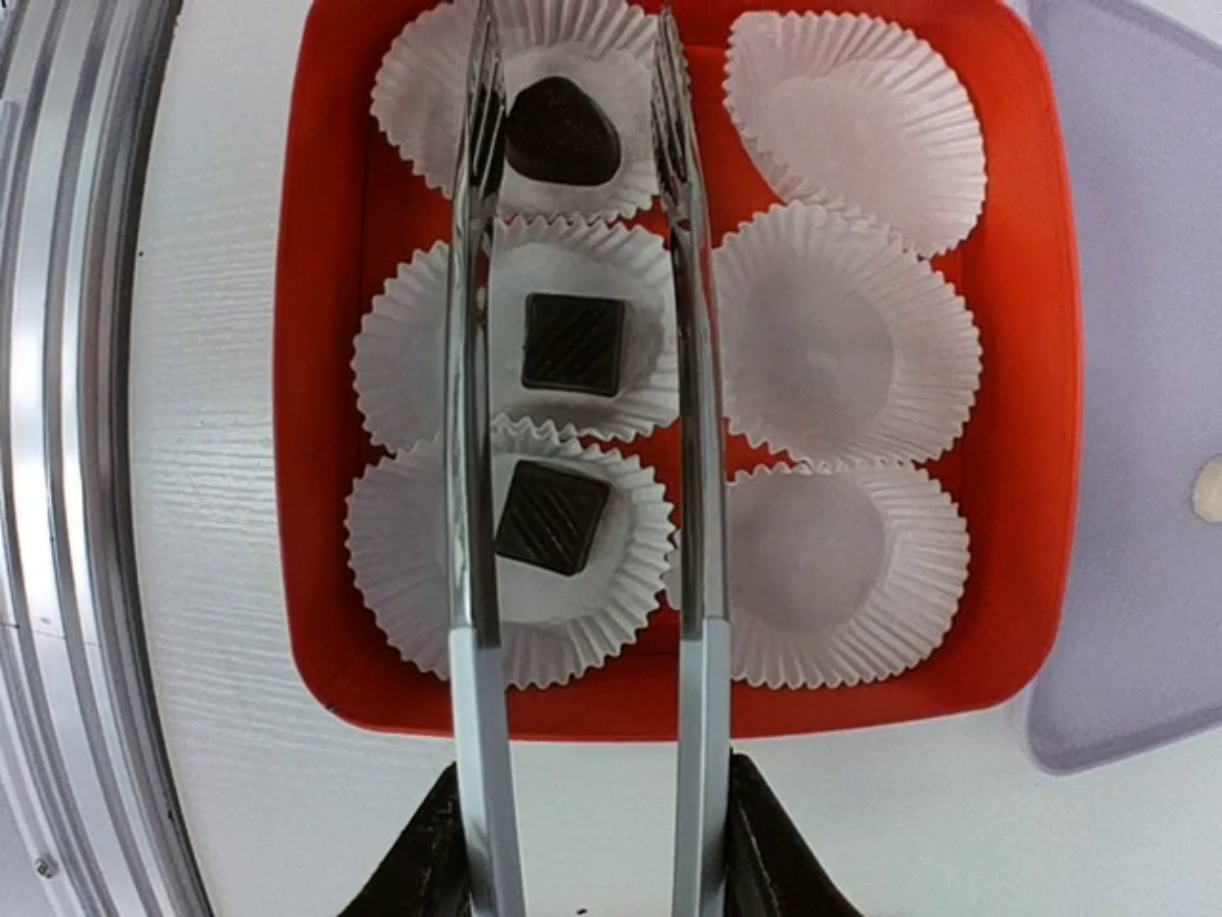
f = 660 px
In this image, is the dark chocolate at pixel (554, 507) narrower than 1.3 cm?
No.
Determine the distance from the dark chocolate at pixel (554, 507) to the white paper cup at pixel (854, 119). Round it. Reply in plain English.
Best guess: 14 cm.
